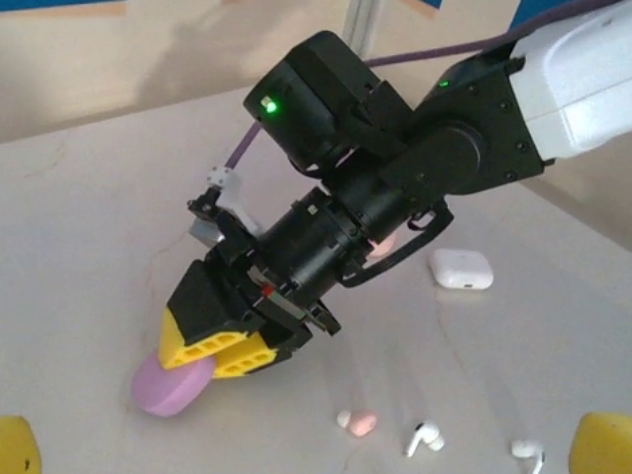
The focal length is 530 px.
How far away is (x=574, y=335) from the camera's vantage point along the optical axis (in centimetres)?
50.3

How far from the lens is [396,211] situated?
12.82 inches

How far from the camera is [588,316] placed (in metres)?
0.527

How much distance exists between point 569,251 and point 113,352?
49.3 centimetres

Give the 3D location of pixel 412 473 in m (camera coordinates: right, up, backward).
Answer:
(0.066, -0.164, -0.364)

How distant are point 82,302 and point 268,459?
196 mm

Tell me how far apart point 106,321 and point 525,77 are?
33.8 centimetres

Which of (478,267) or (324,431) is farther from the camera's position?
(478,267)

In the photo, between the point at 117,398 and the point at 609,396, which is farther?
the point at 609,396

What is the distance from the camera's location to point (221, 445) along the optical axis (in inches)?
13.87

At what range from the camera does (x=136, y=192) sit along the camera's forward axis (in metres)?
0.533

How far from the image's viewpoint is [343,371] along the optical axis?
1.374 feet

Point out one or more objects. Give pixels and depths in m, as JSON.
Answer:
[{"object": "purple case", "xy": [170, 387], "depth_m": 0.341}]

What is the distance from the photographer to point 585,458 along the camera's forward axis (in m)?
0.090

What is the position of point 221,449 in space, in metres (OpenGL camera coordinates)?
(-0.064, -0.143, -0.350)

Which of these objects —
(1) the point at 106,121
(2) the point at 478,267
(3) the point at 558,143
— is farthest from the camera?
(1) the point at 106,121

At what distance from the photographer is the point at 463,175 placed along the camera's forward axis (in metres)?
0.274

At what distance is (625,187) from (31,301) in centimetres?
68.8
